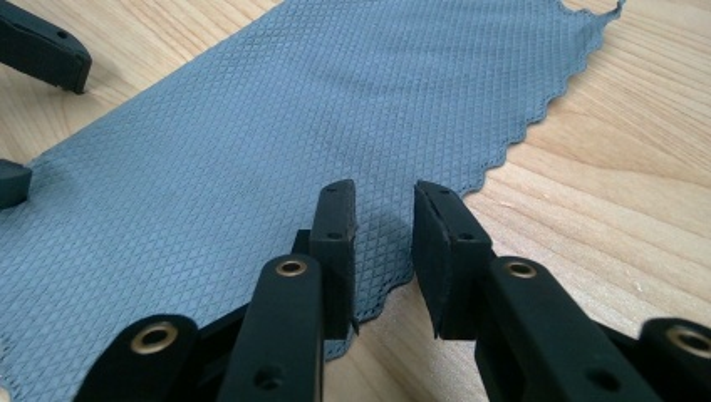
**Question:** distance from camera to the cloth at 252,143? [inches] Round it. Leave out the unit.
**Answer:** 5

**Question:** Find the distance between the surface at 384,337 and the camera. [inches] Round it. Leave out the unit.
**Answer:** 4

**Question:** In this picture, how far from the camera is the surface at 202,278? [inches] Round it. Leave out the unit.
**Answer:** 4

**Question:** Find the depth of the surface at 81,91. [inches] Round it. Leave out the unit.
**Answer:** 6

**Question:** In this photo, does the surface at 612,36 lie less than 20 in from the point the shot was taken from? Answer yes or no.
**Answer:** yes

